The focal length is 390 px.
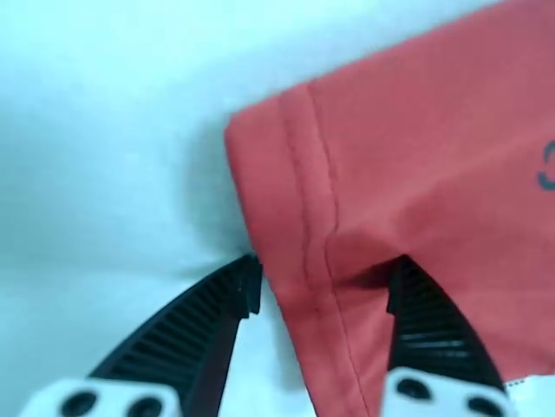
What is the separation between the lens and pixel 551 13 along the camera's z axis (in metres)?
0.101

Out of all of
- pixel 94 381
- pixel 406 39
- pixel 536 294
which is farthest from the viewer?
pixel 536 294

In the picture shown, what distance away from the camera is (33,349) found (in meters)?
0.145

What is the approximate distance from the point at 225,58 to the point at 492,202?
0.089m

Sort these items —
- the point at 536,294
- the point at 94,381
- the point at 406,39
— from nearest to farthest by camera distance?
the point at 94,381 → the point at 406,39 → the point at 536,294

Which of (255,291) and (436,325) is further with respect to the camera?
(255,291)

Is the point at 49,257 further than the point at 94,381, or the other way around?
the point at 49,257

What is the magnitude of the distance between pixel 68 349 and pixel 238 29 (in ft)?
0.422

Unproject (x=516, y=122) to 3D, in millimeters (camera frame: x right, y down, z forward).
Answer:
(68, -24, 112)

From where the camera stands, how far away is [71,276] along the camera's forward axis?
0.130 meters

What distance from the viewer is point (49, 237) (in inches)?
4.79

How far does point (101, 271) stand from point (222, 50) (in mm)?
81

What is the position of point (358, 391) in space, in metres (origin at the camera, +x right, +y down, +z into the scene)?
(0.030, 0.069, 0.147)

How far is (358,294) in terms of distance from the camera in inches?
5.18

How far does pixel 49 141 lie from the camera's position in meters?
0.106

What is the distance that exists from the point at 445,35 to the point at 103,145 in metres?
0.096

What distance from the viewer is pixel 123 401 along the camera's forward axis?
0.073 metres

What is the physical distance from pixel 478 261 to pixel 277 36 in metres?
0.095

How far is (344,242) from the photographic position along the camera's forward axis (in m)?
0.121

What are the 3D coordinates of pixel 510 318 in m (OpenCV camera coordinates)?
(0.082, 0.039, 0.139)

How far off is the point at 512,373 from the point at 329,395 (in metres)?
0.071

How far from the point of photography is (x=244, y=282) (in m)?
0.115

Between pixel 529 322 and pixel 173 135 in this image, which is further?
pixel 529 322
